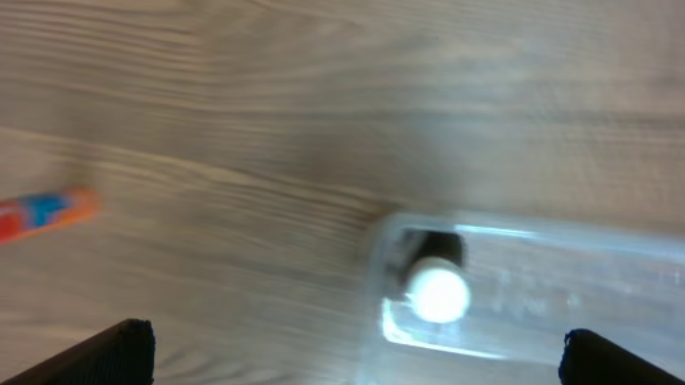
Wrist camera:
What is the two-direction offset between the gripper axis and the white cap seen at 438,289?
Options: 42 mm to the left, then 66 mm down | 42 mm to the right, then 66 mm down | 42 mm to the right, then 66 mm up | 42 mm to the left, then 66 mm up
42 mm to the right, then 66 mm down
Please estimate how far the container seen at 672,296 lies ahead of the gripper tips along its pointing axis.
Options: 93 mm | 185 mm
185 mm
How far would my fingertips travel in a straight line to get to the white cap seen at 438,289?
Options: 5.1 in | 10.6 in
5.1 in
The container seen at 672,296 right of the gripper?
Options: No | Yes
Yes
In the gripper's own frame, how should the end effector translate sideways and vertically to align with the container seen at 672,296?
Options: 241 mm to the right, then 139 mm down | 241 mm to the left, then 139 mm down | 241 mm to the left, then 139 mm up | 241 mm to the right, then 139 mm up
241 mm to the right, then 139 mm down
